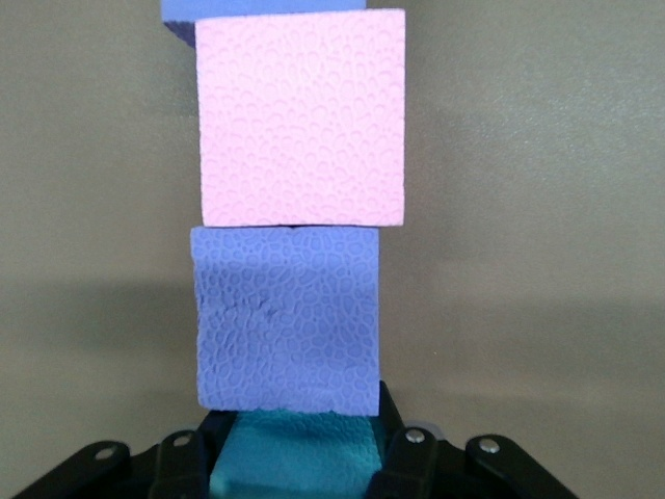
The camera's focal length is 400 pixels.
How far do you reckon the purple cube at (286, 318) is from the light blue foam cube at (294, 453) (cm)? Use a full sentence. The light blue foam cube at (294, 453) lies at a distance from the purple cube at (286, 318) of about 4.2 cm.
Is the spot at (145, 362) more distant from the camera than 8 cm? yes
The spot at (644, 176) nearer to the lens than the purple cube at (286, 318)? no
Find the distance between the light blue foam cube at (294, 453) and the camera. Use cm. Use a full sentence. The estimated depth of the light blue foam cube at (294, 453) from the camera is 12.3 cm.
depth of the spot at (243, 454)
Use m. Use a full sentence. In camera coordinates, the spot at (243, 454) has a depth of 0.123 m.
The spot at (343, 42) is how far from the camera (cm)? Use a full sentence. The z-distance from the camera to the spot at (343, 42) is 11.6 cm.
